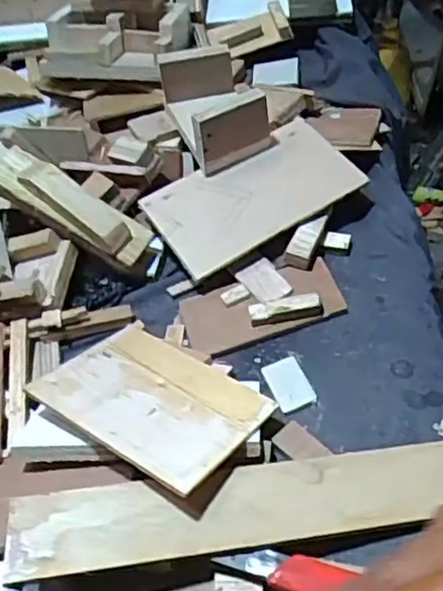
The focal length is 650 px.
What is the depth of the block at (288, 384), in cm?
57.6
